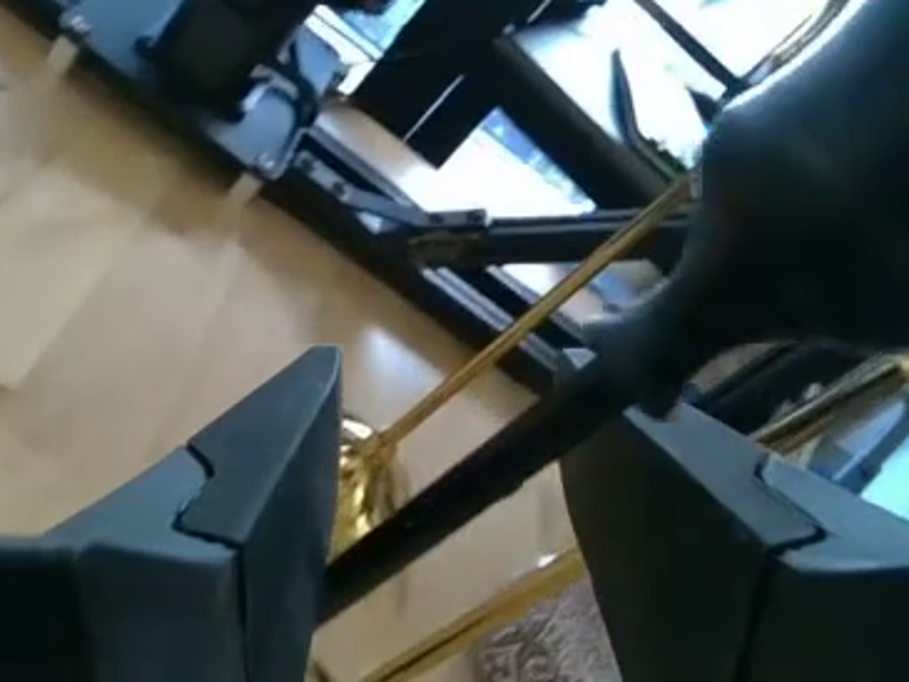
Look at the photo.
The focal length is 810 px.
Prompt: In the gripper frame, what is the left/right and up/down move toward the gold holder at x=367, y=494?
A: 1 cm to the left / 14 cm up B: 1 cm to the left / 14 cm down
Response: B: 1 cm to the left / 14 cm down

Prompt: Compute the distance along the gripper's forward axis from the finger tips to the gold stem at x=449, y=392.
A: 68 cm B: 16 cm C: 32 cm
Response: B: 16 cm

Prompt: Does the end effector need a leftward or rightward shift to align with the gold stem at x=449, y=392?
A: left B: right
Response: B: right

Prompt: For alignment with the gold stem at x=449, y=392, how much vertical motion in the tool frame does the gripper need?
A: 9 cm up B: 9 cm down
Response: B: 9 cm down

